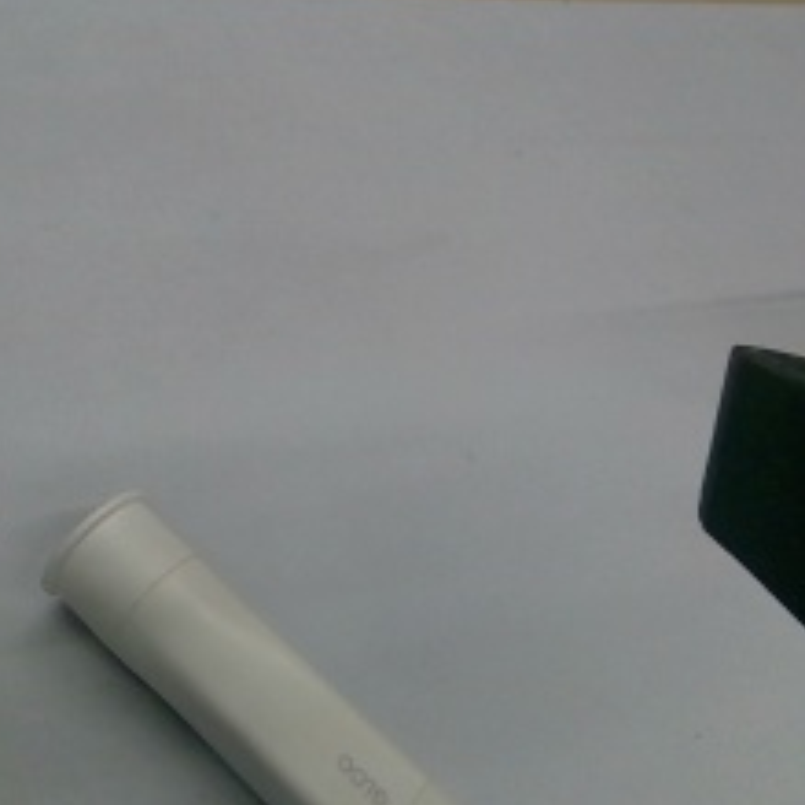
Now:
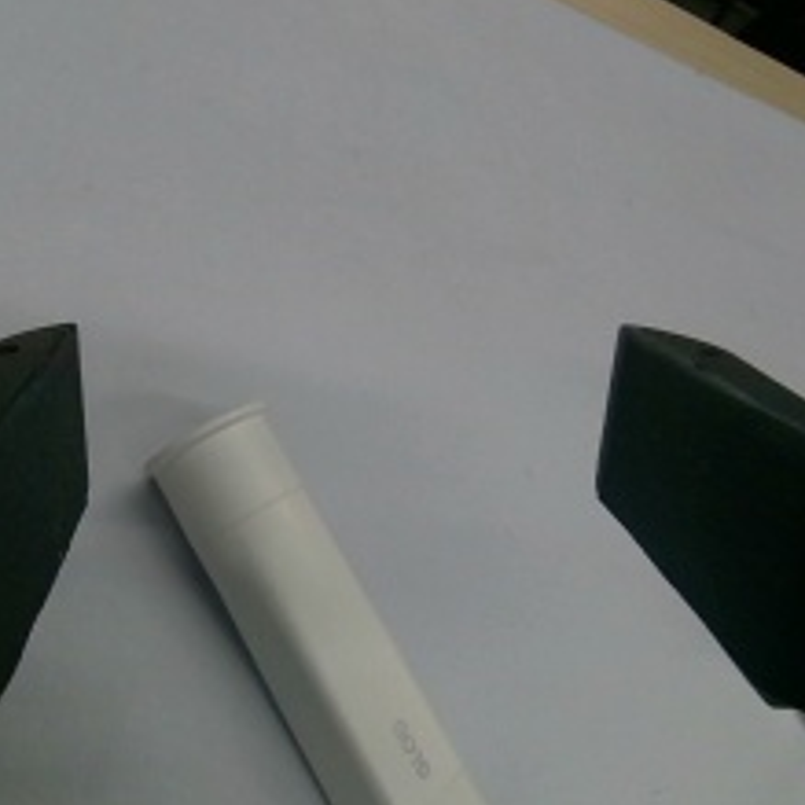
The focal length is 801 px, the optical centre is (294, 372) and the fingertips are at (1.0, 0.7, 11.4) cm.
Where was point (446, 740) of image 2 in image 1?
[407, 762]
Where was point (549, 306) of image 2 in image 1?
[460, 286]
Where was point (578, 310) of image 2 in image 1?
[493, 278]
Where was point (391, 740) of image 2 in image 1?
[338, 777]
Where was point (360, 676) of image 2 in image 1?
[292, 723]
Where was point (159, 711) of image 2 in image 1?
out of view
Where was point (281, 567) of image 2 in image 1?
[185, 641]
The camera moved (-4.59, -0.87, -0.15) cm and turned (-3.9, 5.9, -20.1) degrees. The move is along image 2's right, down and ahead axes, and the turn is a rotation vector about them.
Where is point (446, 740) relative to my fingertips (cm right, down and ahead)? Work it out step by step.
Same point in image 1: (407, 762)
Lens distortion: small
Corrected for the turn = (407, 762) rotated by (3.9, -5.9, 20.1) degrees = (196, 698)
Shift in x = 196 − 446 = -250 px
Pixels from centre = 196 − 294 = -98 px
Depth = (focal length × move right − pixels from centre × move ahead) ÷ shift = (801 × (-4.59) − (-98) × (-0.15)) ÷ (-250) = (-3676.59 − 14.7) ÷ (-250) = -3691.29 ÷ (-250) = 14.8 cm
Right of the camera = (x − centre x) × depth ÷ focal length = (446 − 294) × 14.8 ÷ 801 = 2.8 cm
Down from the camera = (y − centre y) × depth ÷ focal length = (740 − 372) × 14.8 ÷ 801 = 6.8 cm
Offset = (right, down, depth) − fingertips = (2.8, 6.8, 14.8) − (1.0, 0.7, 11.4) = (1.8, 6.1, 3.4) cm
Between the fingers? no
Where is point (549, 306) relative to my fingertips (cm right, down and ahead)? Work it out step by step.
Same point in image 1: (460, 286)
Lens distortion: small
Corrected for the turn = (460, 286) rotated by (3.9, -5.9, 20.1) degrees = (406, 281)
Shift in x = 406 − 549 = -143 px
Pixels from centre = 406 − 294 = 112 px
Depth = (focal length × move right − pixels from centre × move ahead) ÷ shift = (801 × (-4.59) − 112 × (-0.15)) ÷ (-143) = (-3676.59 − (-16.8)) ÷ (-143) = -3659.79 ÷ (-143) = 25.6 cm
Right of the camera = (x − centre x) × depth ÷ focal length = (549 − 294) × 25.6 ÷ 801 = 8.1 cm
Down from the camera = (y − centre y) × depth ÷ focal length = (306 − 372) × 25.6 ÷ 801 = -2.1 cm
Offset = (right, down, depth) − fingertips = (8.1, -2.1, 25.6) − (1.0, 0.7, 11.4) = (7.1, -2.8, 14.2) cm
Between the fingers? no
